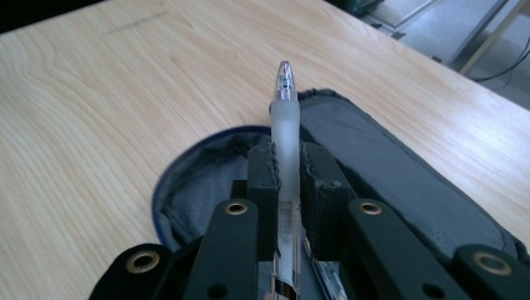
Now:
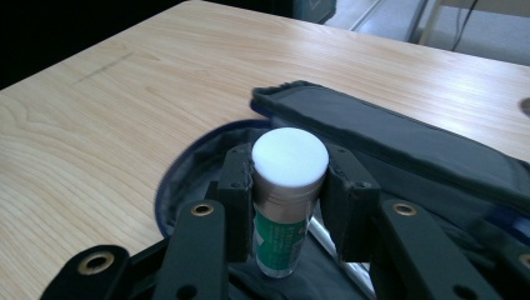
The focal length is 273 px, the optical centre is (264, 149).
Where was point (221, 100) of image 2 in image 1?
[241, 91]
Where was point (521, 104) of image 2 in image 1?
out of view
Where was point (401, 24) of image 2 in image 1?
[467, 21]
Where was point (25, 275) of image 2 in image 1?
[28, 225]
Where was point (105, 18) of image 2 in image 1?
out of view
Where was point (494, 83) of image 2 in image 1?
[529, 145]
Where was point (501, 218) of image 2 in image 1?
out of view
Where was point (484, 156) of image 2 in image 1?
[479, 236]
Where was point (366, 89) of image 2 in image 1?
[391, 117]
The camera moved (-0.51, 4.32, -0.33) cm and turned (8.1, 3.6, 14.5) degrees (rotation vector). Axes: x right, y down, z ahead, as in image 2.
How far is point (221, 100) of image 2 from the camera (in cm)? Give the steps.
Same point in image 1: (241, 91)
Lens distortion: small
Corrected for the turn = (241, 91) rotated by (-8.1, -3.6, -14.5) degrees = (215, 139)
Parallax in y = 139 - 100 = 39 px
Pixels from centre = 139 - 149 = -10 px
Depth = (focal length * move down - pixels from centre * move ahead) / parallax = (273 * 4.32 - (-10) * (-0.33)) / 39 = (1179.36 - 3.3) / 39 = 1176.06 / 39 = 30.2 cm
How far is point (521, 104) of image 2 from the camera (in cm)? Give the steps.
Same point in image 1: out of view, so can't triangulate
Depth by eye ~ 26.7 cm
